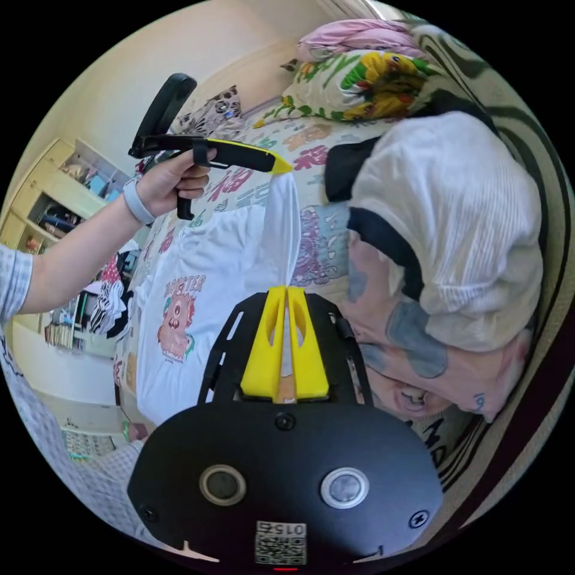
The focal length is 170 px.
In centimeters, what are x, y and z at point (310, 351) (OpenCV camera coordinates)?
(1.1, 2.7, 7.3)

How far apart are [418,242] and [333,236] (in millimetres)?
171

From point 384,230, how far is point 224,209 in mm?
423

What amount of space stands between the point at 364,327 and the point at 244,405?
0.134 m

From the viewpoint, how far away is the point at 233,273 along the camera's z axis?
0.300m

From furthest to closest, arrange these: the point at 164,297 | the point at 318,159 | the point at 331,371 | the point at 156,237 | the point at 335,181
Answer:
the point at 156,237 > the point at 164,297 > the point at 318,159 > the point at 335,181 > the point at 331,371

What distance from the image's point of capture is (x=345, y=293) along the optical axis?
206mm

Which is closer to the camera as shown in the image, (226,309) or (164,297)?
(226,309)

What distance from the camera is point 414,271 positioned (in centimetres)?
8.1

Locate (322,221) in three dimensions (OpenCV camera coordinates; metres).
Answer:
(0.059, -0.110, 0.254)

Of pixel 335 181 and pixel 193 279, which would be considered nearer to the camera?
pixel 335 181

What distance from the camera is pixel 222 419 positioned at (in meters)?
0.043

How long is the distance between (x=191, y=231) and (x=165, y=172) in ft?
1.112

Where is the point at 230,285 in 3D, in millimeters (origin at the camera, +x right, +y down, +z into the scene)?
(-101, -10, 295)

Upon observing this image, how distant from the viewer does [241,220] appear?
1.132 feet

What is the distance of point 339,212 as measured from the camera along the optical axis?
0.807 ft

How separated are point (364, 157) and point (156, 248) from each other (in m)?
0.812

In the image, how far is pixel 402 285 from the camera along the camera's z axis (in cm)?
9.4

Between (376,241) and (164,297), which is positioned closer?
(376,241)

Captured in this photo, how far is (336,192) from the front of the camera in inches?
9.12

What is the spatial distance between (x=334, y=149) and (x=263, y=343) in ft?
1.281

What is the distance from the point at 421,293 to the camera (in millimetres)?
77

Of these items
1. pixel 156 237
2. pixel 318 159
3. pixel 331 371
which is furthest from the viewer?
pixel 156 237
